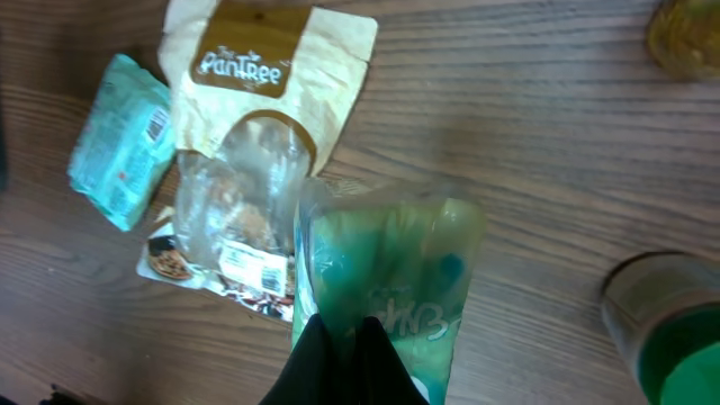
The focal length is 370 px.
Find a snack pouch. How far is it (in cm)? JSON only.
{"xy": [120, 159], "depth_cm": 29.7}
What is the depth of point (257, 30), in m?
0.230
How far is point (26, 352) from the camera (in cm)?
45.9
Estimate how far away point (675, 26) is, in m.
0.177
